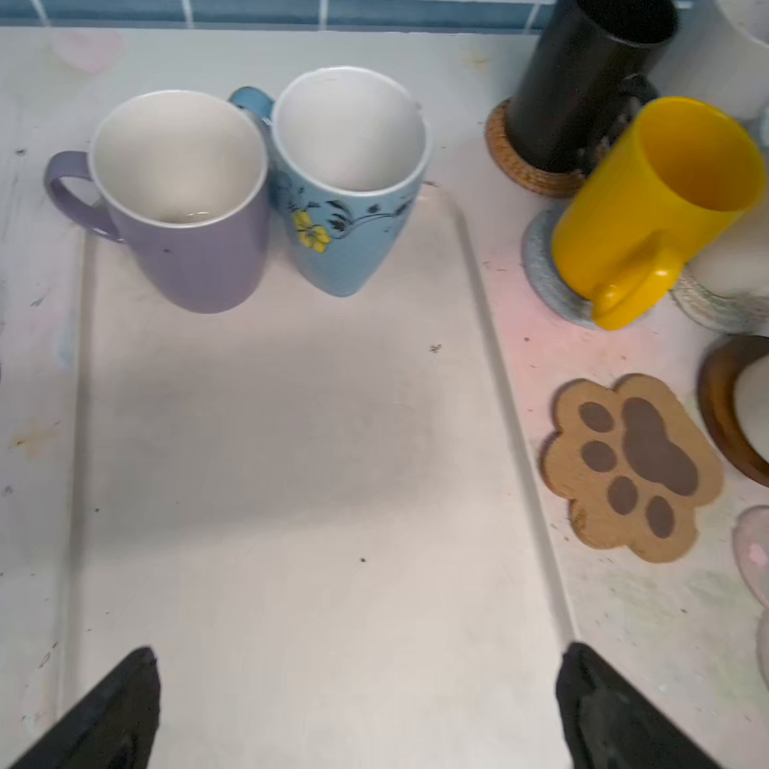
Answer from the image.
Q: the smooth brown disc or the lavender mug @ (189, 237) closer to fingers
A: The lavender mug.
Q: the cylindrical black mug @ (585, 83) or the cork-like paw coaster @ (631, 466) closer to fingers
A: The cork-like paw coaster.
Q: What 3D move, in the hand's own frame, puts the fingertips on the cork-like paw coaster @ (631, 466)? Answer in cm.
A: Right by 18.7cm; down by 8.2cm; forward by 18.7cm.
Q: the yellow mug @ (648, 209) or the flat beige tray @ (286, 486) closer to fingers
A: The flat beige tray.
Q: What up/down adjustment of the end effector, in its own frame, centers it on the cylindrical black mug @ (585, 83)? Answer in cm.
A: Up by 13.3cm.
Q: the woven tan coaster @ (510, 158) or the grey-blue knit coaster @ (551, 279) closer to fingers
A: The grey-blue knit coaster.
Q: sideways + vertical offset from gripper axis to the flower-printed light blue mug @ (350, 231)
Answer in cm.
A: Left by 0.0cm; up by 5.7cm.
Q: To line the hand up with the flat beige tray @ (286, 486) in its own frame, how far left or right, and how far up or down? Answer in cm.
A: Left by 3.9cm; down by 7.5cm.
